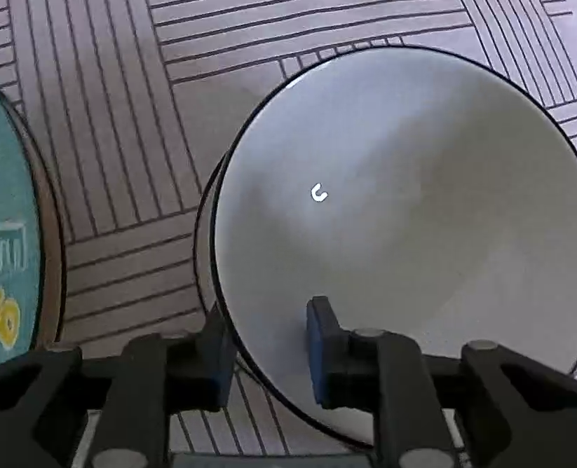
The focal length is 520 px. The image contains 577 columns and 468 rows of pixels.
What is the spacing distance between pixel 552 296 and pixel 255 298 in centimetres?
9.0

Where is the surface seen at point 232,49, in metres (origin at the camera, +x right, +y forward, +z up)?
(-0.027, 0.245, 0.090)

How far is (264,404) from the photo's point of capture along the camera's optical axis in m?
0.232

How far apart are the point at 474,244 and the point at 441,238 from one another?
0.011 m

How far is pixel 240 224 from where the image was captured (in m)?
0.139

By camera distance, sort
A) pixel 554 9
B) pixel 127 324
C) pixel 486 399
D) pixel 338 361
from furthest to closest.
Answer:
pixel 554 9 > pixel 127 324 > pixel 338 361 > pixel 486 399

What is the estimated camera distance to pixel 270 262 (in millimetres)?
147

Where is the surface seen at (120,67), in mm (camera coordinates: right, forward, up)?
(-79, 230, 78)

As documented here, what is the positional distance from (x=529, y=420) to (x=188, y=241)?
0.599 feet

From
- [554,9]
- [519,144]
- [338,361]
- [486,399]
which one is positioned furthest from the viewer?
[554,9]

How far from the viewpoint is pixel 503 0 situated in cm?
29.3

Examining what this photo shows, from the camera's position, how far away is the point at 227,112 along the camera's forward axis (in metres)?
0.241

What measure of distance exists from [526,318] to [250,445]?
139 millimetres

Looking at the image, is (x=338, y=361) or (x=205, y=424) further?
(x=205, y=424)

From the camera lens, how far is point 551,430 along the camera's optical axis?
65 millimetres

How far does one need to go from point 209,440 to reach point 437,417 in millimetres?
175

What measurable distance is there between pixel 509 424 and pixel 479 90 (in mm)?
115

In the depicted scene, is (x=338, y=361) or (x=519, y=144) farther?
(x=519, y=144)

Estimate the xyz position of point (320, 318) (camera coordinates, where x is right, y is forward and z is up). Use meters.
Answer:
(0.007, 0.119, -0.019)

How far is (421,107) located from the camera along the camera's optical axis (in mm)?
158

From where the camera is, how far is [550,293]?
5.77 inches

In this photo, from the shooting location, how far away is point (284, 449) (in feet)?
0.761

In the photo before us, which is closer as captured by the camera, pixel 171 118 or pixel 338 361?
pixel 338 361
